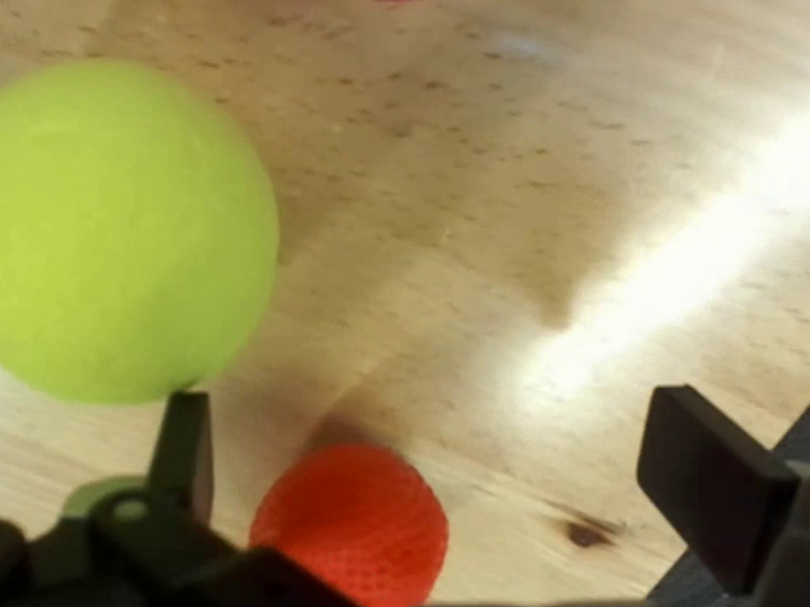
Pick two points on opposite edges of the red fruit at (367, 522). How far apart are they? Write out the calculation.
True span ≈ 4.1 cm
Opposite edges: (282, 474), (443, 565)
Span in the image = √((443 - 282)² + (565 - 474)²) = 185 px
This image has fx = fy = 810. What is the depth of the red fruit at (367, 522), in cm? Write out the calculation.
Depth = focal length × true span / span in the image = 810 × 4.1 / 185 = 18.0 cm
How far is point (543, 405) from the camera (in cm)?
19.4
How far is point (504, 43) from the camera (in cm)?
15.8
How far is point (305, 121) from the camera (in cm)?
16.5
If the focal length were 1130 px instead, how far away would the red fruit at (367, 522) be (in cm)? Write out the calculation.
Depth = focal length × true span / span in the image = 1130 × 4.1 / 185 = 25.0 cm
